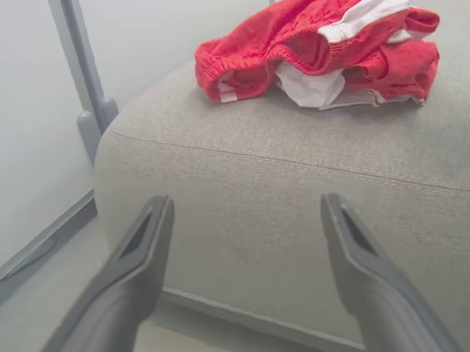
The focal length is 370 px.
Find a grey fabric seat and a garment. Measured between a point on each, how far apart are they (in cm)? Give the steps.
Grey fabric seat: pixel (456, 174), depth ≈ 32.7 cm
Garment: pixel (342, 32), depth ≈ 33.9 cm
Difference in the image plane ≈ 16.4 cm
Depth difference = 33.9 - 32.7 = 1.2 cm
Distance = sqrt(difference in the image plane^2 + depth difference^2) = sqrt(16.4^2 + 1.2^2) = 16.4 cm
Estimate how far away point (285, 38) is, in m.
0.377
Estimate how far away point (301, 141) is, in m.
0.373
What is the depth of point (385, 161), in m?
0.344
